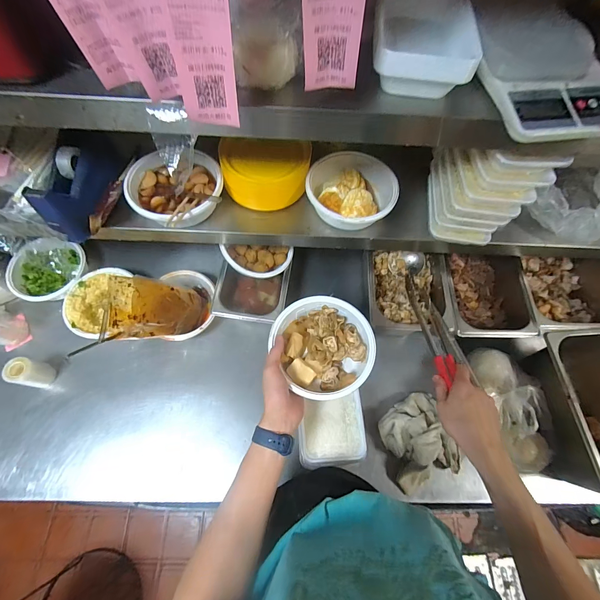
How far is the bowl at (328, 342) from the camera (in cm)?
52.4
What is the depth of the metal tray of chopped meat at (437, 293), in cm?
71.2
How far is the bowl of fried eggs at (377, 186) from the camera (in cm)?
59.7
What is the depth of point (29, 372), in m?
0.622
